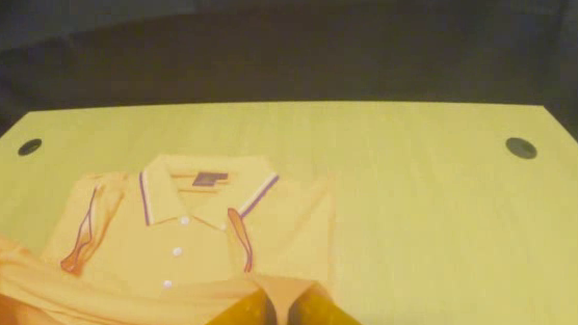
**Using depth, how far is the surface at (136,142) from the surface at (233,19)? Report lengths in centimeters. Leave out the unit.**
26.1

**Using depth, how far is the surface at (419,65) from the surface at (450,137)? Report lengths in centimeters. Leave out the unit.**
15.1

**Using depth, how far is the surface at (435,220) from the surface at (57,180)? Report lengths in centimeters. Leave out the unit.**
49.4

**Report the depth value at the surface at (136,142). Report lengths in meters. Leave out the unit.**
0.465

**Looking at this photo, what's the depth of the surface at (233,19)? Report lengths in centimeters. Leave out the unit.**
46.5

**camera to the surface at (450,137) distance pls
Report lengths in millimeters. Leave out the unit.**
439

